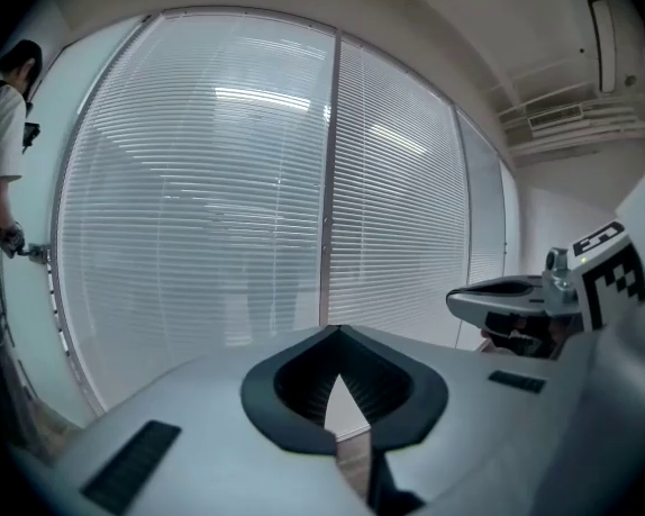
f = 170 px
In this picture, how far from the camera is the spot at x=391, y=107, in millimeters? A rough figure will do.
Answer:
663 millimetres
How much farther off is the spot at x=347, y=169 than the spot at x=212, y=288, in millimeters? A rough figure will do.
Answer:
126 millimetres
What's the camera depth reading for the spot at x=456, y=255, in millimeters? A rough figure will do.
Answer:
889 millimetres
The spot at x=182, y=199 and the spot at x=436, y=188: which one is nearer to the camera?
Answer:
The spot at x=182, y=199
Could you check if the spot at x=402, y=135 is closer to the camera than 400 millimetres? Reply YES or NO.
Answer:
NO
